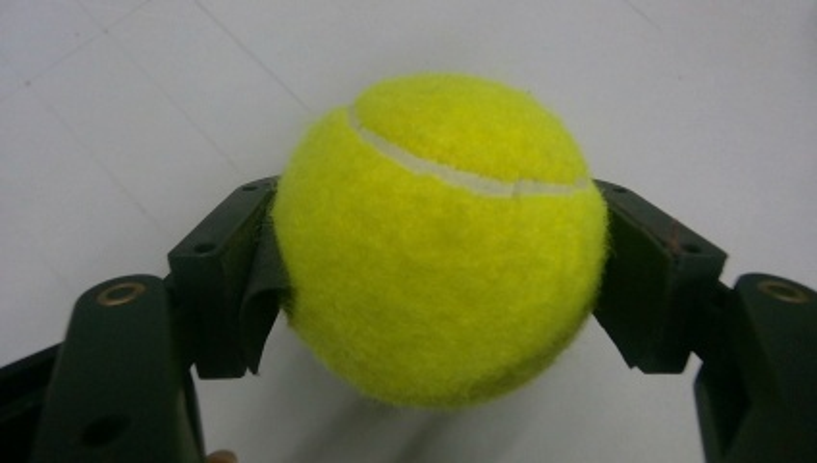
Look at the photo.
Not the length, the width: how wide is the fuzzy yellow-green tennis ball at x=440, y=213, in centimeters?
Answer: 5.2 cm
